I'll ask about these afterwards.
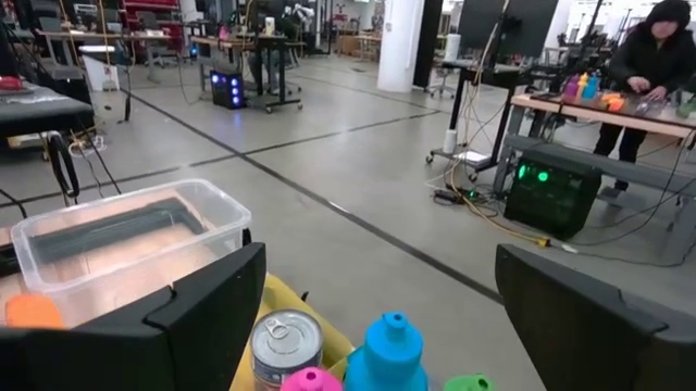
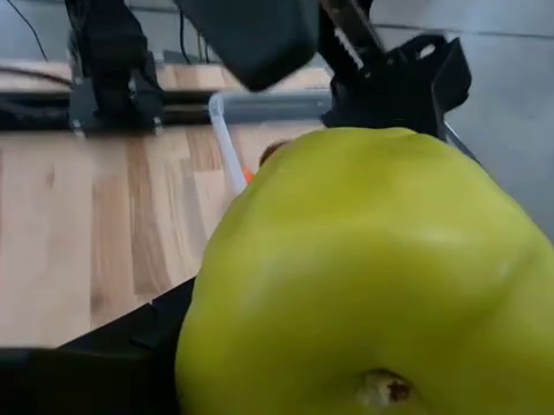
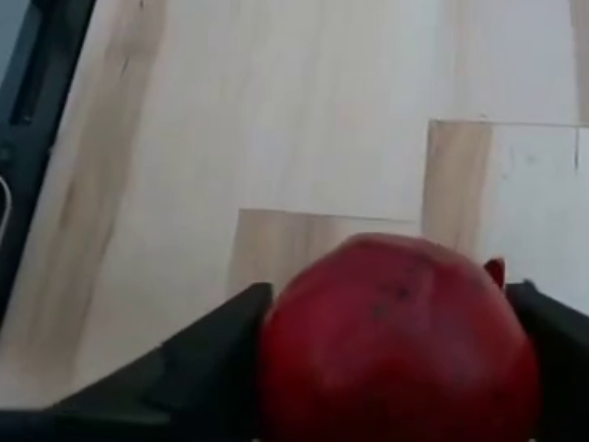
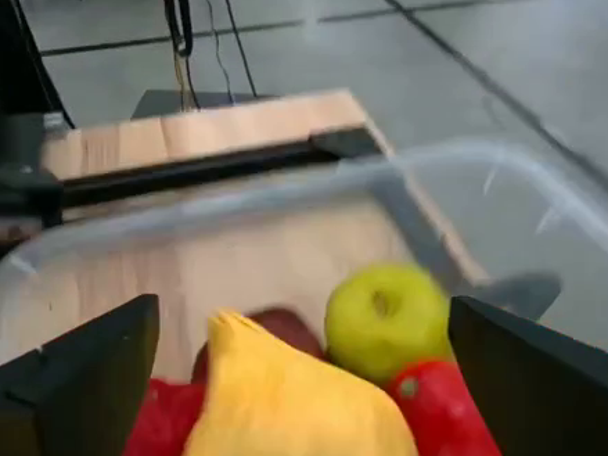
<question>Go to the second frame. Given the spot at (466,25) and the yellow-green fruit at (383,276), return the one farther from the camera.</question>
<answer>spot at (466,25)</answer>
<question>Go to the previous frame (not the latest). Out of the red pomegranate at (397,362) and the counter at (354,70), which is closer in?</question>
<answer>red pomegranate</answer>
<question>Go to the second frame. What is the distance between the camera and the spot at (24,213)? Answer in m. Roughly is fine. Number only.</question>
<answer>0.5</answer>
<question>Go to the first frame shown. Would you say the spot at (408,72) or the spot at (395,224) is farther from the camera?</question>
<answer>spot at (408,72)</answer>
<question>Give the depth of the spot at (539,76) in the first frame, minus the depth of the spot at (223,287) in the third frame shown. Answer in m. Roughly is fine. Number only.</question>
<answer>2.6</answer>
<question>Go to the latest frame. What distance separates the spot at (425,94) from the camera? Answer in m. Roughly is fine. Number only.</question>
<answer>2.2</answer>
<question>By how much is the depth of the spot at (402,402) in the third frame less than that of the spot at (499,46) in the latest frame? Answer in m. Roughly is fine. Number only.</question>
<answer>2.4</answer>
